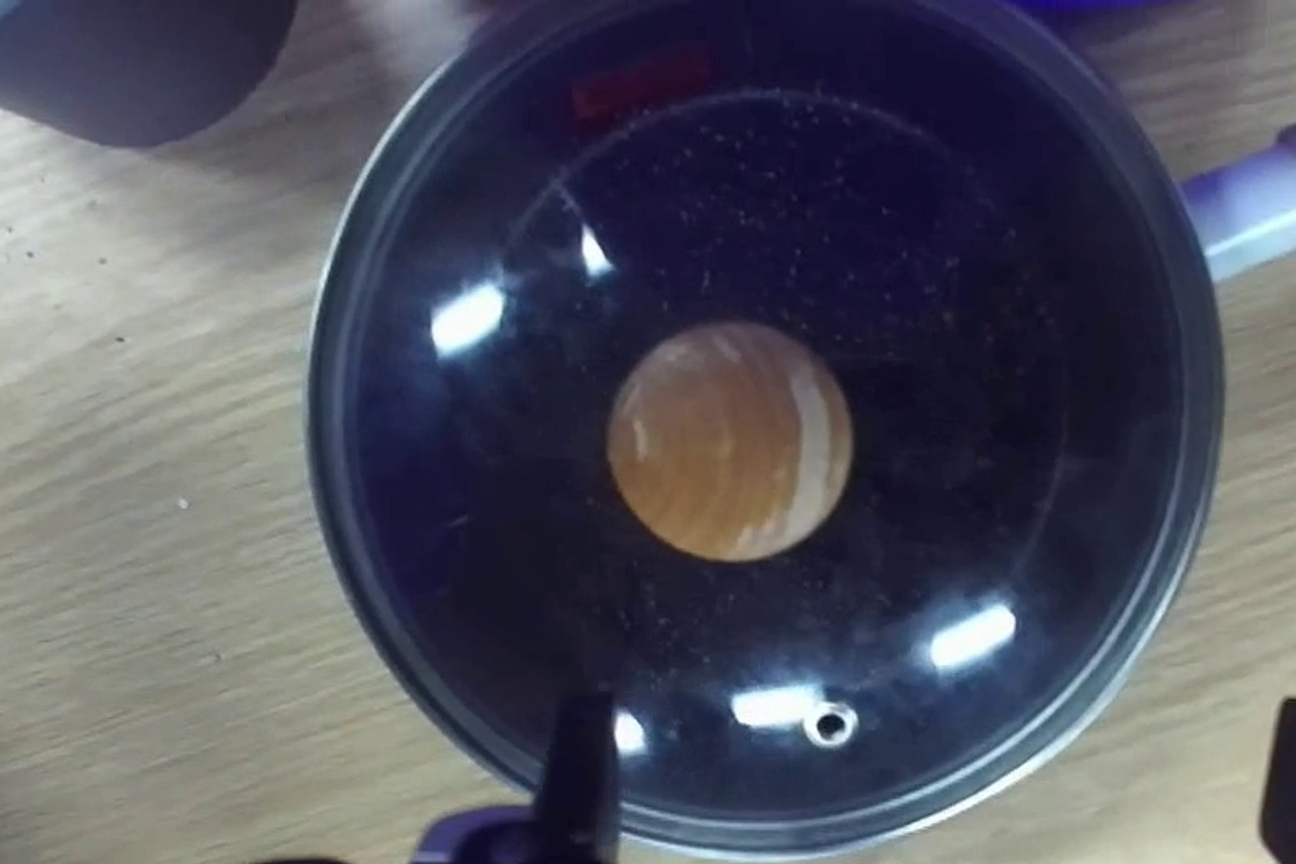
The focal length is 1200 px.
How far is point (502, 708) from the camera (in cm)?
23.6
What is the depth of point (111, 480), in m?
0.31
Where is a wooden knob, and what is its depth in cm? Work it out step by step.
Pixel: (732, 421)
Edges: (646, 526), (816, 356)
Span in the image = √((816 − 646)² + (526 − 356)²) = 240 px
Real span ≈ 3.5 cm
Depth = focal length × real span ÷ span in the image = 1200 × 3.5 ÷ 240 = 17.5 cm
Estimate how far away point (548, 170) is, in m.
0.22
